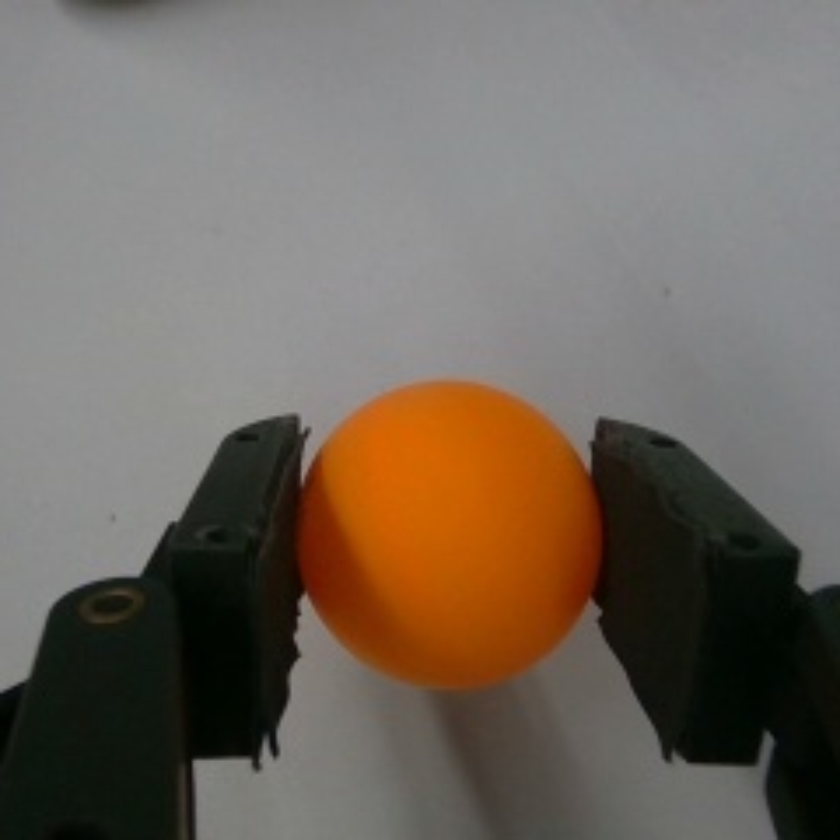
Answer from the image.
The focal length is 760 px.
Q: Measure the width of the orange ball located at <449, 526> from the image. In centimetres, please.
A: 3.4
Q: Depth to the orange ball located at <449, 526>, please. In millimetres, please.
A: 77
